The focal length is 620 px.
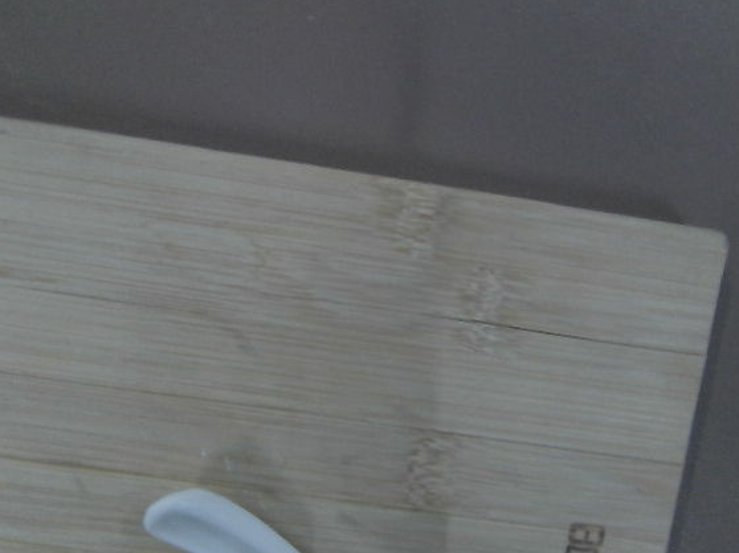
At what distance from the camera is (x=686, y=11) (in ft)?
0.573

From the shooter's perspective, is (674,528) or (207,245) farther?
(674,528)

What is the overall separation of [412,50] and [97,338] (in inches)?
4.51

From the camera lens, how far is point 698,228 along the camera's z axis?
178 millimetres

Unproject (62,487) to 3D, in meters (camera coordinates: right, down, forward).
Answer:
(-0.081, 0.056, 0.161)

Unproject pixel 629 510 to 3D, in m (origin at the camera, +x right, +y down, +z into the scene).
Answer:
(0.073, 0.065, 0.170)

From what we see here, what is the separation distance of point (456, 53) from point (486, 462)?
0.372 ft

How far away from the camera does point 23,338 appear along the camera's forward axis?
158 millimetres

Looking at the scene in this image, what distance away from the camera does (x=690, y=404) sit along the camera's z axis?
17.0cm

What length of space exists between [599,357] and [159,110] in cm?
13.8

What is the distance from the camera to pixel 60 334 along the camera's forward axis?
15.9 cm

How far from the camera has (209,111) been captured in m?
0.170

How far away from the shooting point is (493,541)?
0.554ft

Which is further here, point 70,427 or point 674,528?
point 674,528

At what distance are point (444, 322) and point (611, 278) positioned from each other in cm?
4.7

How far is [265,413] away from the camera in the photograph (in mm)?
163

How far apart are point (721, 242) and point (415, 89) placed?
94mm

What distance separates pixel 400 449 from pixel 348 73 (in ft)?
0.342

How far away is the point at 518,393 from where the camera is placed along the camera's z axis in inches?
6.57

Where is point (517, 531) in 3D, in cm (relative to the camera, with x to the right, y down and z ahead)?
(4.1, 7.1, 16.9)
